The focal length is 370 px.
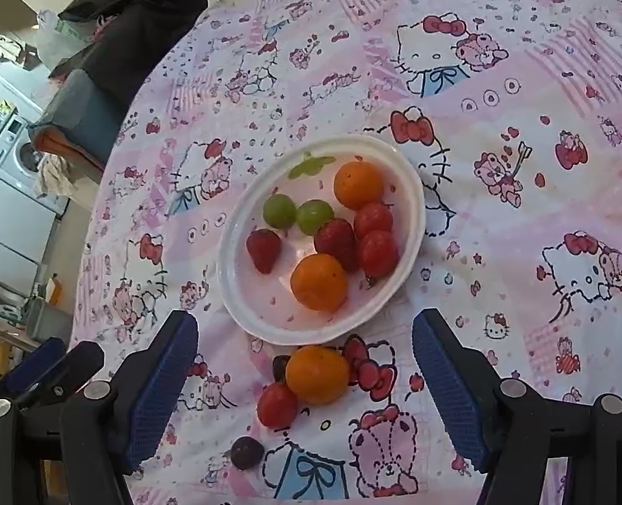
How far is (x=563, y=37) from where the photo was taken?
23.5 cm

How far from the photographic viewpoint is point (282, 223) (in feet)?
1.139

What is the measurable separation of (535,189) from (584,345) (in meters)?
0.118

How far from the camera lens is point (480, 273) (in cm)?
22.4

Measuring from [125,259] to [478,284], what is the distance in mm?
405

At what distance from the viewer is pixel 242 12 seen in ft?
2.296

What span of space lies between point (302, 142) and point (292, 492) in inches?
12.71

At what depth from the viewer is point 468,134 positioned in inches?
10.56

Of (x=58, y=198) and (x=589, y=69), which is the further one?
(x=58, y=198)

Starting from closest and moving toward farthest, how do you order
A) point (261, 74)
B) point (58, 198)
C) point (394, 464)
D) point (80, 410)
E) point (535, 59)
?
1. point (80, 410)
2. point (394, 464)
3. point (535, 59)
4. point (261, 74)
5. point (58, 198)

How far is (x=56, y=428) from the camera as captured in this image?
65 millimetres

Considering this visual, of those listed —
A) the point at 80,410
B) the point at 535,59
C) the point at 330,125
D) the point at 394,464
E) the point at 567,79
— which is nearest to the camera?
the point at 80,410

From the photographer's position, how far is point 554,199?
217mm

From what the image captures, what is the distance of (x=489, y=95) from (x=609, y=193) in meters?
0.134

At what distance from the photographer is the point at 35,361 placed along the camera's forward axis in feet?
0.684

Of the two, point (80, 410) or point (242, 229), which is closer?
point (80, 410)

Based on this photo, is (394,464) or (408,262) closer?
(394,464)

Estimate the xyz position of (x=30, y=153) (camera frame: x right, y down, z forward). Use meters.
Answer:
(-2.159, -0.711, 2.172)

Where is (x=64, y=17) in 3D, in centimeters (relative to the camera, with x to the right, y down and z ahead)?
(-83.1, -76.7, 84.6)

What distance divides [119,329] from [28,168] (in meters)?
2.664

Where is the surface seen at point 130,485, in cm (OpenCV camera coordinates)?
(-17.7, 23.8, 28.5)

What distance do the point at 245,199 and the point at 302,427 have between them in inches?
8.93

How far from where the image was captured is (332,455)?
21.6 centimetres
